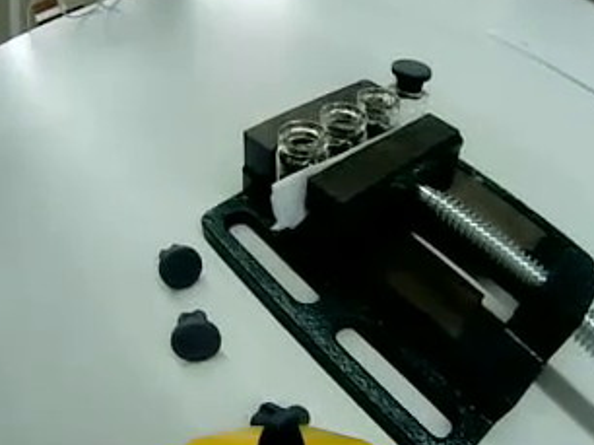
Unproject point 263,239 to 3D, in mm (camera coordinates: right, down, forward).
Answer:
(-15, 8, 186)

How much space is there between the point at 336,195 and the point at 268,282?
4.8cm

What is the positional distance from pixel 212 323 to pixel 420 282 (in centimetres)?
8.2

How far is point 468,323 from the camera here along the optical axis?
13.2 cm

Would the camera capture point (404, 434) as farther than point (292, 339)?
No

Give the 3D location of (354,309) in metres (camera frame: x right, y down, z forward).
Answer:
(0.023, 0.034, 0.157)

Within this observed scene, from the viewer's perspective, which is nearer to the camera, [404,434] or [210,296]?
[404,434]

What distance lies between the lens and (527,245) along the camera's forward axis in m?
0.150

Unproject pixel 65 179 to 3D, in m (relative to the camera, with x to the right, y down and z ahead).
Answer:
(-0.140, -0.027, 0.221)

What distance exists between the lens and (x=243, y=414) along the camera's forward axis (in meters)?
0.134

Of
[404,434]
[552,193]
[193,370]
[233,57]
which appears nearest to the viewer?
[404,434]

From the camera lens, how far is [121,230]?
0.193 metres

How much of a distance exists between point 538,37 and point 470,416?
1.571 ft

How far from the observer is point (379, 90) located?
0.183m

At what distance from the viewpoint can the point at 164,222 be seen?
19.7 cm

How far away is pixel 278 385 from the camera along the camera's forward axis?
0.467 feet

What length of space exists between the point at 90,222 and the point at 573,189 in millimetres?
287

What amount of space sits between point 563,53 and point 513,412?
44.3 centimetres

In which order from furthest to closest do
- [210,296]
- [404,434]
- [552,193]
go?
[552,193] > [210,296] > [404,434]

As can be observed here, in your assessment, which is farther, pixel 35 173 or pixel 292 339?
pixel 35 173

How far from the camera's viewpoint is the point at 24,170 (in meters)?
0.229

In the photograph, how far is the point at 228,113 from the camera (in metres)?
0.264

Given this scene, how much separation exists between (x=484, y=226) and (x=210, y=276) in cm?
11.4
